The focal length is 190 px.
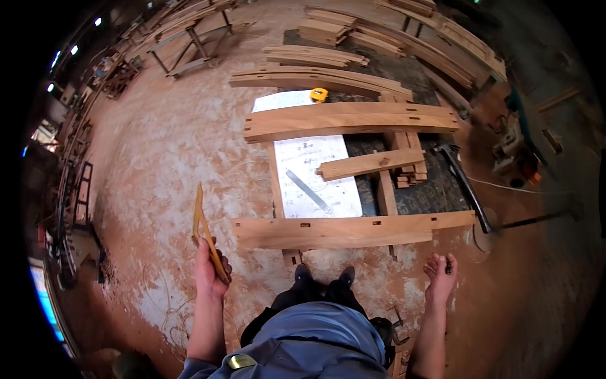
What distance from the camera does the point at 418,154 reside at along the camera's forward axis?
1.747 ft

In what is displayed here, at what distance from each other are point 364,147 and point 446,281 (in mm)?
504

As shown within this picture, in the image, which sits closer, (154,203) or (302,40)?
(302,40)

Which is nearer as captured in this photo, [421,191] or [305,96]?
[421,191]

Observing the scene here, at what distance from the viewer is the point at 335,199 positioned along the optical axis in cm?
52.6

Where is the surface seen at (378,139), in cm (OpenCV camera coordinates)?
(21.9, -19.9, 67.3)

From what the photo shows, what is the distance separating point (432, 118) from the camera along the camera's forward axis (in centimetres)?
54.8

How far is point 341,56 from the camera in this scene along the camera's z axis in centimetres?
74.7

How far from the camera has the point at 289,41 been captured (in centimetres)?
79.4

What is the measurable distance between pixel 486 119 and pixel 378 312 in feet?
6.988

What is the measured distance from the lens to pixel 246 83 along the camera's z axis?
71.7 centimetres

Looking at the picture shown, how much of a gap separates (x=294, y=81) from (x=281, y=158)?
0.385 meters

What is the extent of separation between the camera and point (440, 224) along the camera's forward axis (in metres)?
0.481

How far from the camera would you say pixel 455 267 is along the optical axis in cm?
37.5

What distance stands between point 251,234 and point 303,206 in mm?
158

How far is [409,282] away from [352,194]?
105.5 cm

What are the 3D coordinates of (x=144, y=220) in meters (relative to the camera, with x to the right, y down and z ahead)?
(-1.683, 0.262, 1.300)

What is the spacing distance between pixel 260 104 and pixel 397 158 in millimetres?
567

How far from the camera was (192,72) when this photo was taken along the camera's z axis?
1712 mm

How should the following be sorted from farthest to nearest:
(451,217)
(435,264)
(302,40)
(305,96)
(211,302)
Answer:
(302,40)
(305,96)
(451,217)
(435,264)
(211,302)

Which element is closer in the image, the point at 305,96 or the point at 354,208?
the point at 354,208

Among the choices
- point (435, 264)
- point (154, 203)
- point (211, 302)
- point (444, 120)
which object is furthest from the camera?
point (154, 203)

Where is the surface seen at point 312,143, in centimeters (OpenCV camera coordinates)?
(-2.0, -15.0, 56.7)
